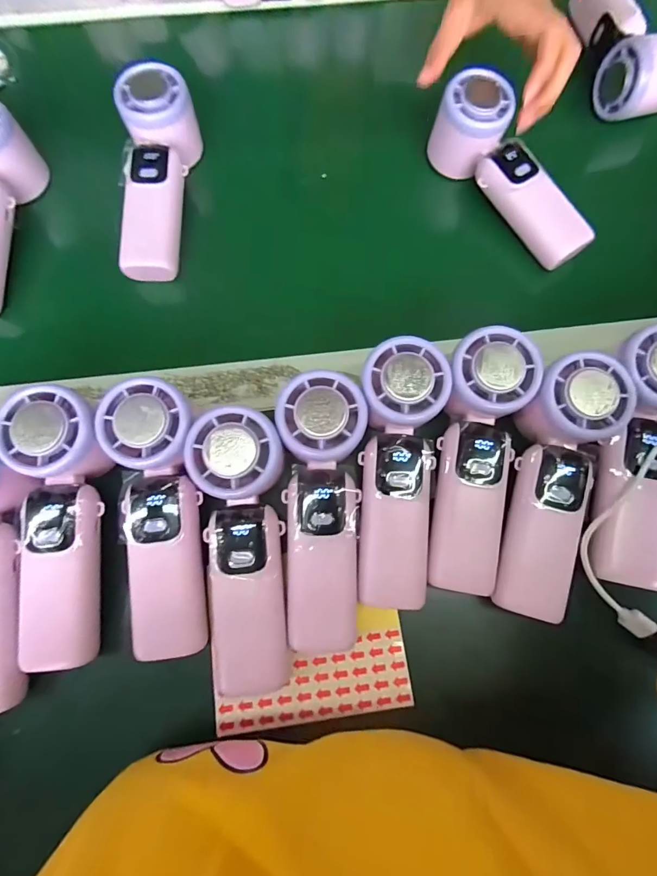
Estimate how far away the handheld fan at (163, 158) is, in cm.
33.2
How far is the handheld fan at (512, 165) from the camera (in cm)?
33.4
